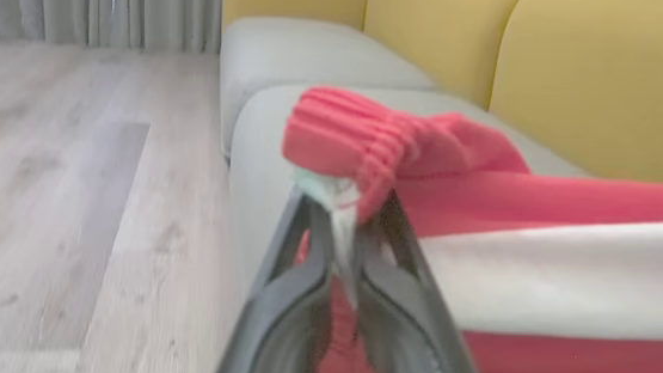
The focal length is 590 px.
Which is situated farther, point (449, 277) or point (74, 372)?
point (74, 372)

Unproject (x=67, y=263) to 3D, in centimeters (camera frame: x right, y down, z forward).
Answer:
(-52.7, 15.3, 118.2)

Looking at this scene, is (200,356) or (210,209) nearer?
(200,356)

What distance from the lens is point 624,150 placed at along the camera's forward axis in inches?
38.31

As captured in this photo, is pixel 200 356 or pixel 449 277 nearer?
pixel 449 277

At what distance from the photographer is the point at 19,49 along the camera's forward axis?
289.5 centimetres

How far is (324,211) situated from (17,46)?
335.1 cm

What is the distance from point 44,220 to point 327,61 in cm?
80.8

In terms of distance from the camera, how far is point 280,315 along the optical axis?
75mm

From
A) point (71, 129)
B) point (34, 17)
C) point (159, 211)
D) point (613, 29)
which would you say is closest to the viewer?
point (613, 29)

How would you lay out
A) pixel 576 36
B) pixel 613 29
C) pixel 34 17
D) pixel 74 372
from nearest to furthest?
pixel 74 372 → pixel 613 29 → pixel 576 36 → pixel 34 17

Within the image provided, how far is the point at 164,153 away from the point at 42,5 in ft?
6.076

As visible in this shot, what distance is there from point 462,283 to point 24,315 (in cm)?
108.6

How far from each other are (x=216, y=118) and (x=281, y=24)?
43.2 centimetres

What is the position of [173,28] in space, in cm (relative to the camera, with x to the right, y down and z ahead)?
(-87.9, -88.5, 320.8)

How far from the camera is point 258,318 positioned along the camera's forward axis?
76 millimetres

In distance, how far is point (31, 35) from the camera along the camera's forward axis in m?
3.096

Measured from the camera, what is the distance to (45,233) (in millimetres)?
1279

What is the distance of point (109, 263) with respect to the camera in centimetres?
119.7

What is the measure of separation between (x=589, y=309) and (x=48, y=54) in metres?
3.182

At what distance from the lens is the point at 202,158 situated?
178.8 centimetres

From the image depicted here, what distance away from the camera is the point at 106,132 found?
192.6cm

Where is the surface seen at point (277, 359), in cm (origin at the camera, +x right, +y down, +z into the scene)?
(-0.6, 2.0, 7.0)
